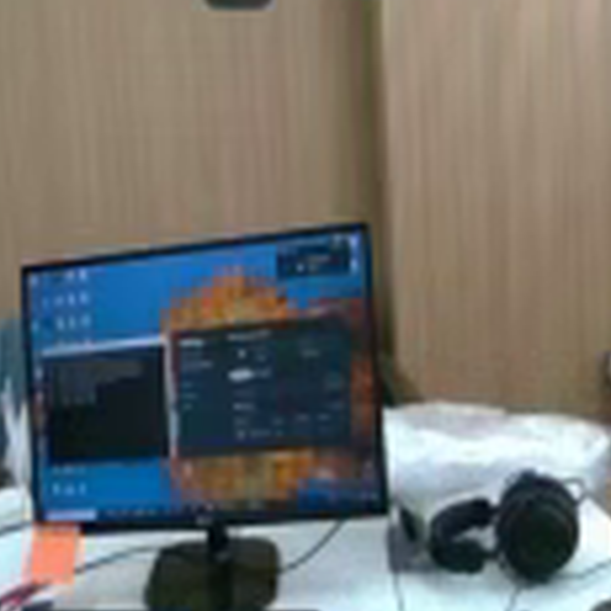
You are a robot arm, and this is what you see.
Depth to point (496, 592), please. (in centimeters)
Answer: 107.3 centimeters
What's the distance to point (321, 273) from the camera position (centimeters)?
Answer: 109.0 centimeters
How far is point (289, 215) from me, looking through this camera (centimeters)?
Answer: 276.2 centimeters
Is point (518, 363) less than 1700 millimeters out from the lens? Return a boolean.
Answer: false
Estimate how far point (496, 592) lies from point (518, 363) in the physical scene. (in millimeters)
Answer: 1725 millimeters
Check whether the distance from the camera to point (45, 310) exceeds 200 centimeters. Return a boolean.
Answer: false
